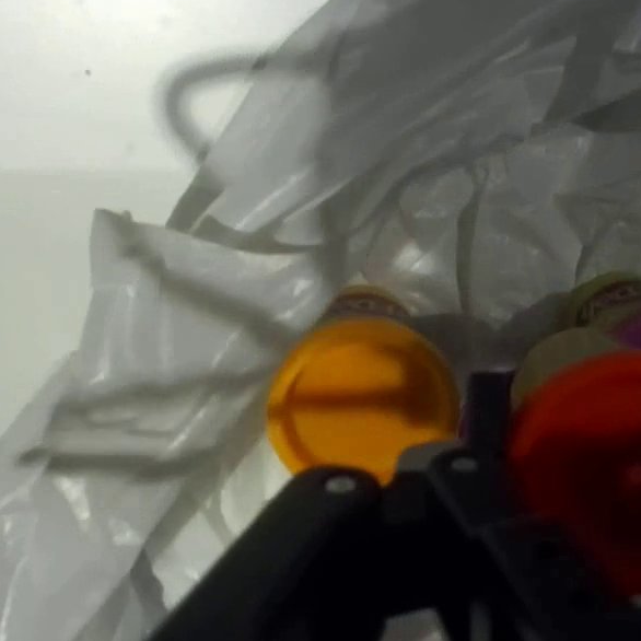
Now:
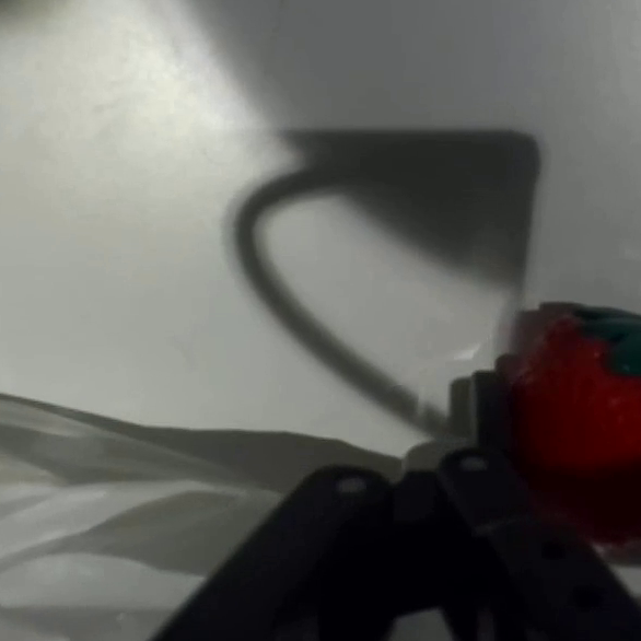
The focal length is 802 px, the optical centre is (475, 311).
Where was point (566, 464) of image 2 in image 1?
moved
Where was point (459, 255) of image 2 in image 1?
out of view
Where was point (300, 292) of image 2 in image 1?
out of view
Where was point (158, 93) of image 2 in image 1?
out of view
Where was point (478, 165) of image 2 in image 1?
out of view
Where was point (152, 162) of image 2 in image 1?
out of view
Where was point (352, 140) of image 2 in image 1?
out of view
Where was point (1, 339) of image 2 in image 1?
out of view
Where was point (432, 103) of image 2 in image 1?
out of view
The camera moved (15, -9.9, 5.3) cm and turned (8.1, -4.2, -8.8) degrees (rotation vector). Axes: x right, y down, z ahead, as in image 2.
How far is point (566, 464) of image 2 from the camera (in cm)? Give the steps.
Match in image 1: it moved, so can't triangulate
Depth by eye ≈ 14.8 cm
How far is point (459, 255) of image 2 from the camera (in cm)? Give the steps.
Match in image 1: out of view, so can't triangulate
Depth by eye ≈ 17.6 cm
